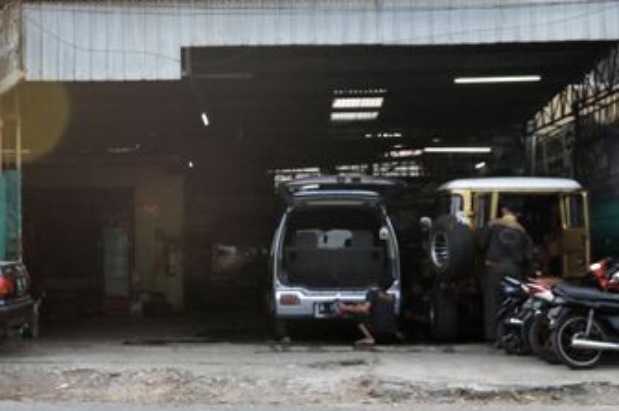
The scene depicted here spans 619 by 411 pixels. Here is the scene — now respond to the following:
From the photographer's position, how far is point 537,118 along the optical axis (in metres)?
24.4

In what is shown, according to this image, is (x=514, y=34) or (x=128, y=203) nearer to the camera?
(x=514, y=34)

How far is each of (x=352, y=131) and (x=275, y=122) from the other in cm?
326

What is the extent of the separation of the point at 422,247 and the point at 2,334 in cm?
705

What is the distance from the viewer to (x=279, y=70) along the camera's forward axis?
18.1 m

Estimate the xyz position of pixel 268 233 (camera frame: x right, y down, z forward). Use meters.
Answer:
(-1.01, 0.67, 25.44)

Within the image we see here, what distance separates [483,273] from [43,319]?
8.72 metres

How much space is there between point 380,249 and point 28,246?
9.44m

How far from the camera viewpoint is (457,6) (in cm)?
1574

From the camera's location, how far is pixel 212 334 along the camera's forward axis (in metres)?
17.6

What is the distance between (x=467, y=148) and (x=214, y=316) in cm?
1066

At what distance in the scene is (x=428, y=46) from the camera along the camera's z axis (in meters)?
16.3

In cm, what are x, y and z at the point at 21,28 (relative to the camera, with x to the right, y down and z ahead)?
(-429, -265, 1520)

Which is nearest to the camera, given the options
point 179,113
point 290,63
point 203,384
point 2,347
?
point 203,384

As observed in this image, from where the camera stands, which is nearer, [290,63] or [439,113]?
[290,63]

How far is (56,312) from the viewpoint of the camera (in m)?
21.4

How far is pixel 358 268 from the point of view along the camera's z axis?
671 inches

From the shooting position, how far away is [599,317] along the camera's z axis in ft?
42.9

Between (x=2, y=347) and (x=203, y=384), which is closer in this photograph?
(x=203, y=384)

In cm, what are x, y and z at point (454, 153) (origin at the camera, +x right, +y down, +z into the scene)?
(418, -152, 3132)

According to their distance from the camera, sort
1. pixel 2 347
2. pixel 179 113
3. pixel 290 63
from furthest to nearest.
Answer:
pixel 179 113, pixel 290 63, pixel 2 347

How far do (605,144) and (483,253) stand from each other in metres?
4.21

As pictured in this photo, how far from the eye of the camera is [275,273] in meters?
15.8
